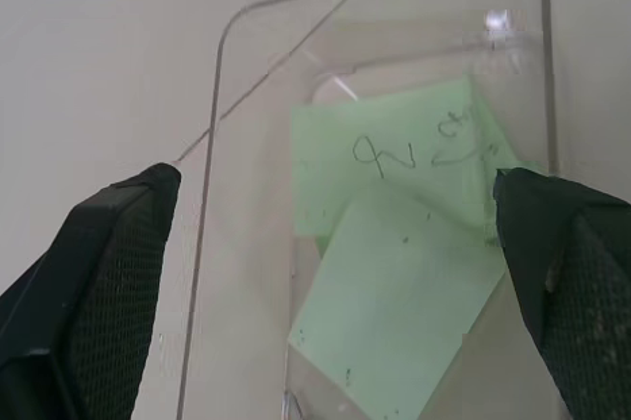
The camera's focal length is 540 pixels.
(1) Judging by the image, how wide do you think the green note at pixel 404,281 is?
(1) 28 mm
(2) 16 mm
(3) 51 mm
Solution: 3
